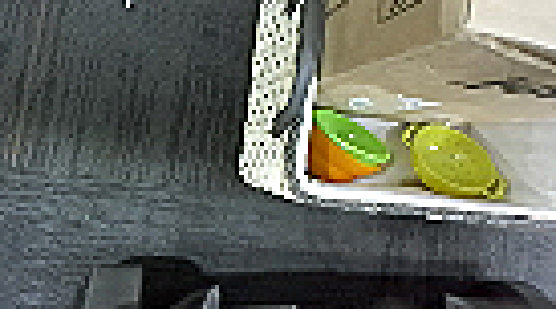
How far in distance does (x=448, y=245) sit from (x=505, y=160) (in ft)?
0.573

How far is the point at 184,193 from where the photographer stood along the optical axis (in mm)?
475

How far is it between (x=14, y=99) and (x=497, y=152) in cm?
64.7

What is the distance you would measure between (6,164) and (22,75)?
0.346 feet

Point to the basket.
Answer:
[278,103]

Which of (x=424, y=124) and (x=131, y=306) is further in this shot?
(x=424, y=124)

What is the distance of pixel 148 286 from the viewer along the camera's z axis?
459 millimetres

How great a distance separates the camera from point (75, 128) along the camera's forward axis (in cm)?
42.9

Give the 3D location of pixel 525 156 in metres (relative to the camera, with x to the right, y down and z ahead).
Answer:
(0.339, 0.003, 0.510)

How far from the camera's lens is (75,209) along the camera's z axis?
16.92 inches

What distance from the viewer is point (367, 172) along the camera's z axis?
0.450m

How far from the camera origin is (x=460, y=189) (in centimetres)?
49.9

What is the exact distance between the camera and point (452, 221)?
2.053 feet

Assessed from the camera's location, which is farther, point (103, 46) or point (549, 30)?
point (103, 46)

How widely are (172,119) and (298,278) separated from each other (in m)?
0.287

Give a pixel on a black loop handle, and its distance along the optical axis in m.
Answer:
[302,63], 0.311 m

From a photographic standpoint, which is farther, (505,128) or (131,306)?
(505,128)

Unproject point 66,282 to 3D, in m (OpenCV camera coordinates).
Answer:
(-0.254, 0.154, 0.426)

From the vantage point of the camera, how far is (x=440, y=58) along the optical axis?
0.251m
